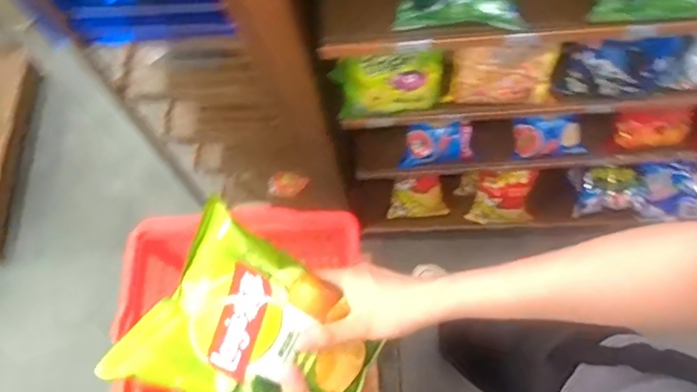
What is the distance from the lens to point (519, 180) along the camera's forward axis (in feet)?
4.630

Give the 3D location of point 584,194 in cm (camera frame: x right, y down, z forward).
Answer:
(60.5, -0.4, 142.4)

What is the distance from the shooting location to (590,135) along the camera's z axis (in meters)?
1.289

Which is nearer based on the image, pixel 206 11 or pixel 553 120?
pixel 206 11

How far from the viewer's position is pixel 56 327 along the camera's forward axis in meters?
1.616

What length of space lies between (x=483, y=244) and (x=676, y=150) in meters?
0.567

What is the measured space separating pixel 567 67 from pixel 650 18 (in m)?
0.202

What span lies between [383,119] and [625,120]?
581mm

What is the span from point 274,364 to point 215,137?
663mm

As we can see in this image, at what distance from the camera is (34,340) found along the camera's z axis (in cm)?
161.3

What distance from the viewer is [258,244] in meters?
0.524

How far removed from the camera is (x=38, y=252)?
69.62 inches

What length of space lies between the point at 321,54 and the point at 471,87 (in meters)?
0.291

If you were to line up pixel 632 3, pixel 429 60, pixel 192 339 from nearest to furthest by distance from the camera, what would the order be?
pixel 192 339 < pixel 632 3 < pixel 429 60

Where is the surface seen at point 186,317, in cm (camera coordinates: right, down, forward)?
(-13.3, 10.1, 48.8)

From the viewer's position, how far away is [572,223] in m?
1.521

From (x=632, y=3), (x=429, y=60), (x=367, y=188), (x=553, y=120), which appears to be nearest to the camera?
(x=632, y=3)

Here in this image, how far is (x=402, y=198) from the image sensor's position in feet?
4.915

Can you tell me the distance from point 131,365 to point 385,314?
21.6 centimetres

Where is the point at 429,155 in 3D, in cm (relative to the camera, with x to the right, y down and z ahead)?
(18.5, -9.1, 128.3)

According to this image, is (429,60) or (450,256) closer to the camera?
(429,60)

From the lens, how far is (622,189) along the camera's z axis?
1.404 metres

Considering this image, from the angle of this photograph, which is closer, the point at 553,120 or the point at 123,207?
the point at 553,120
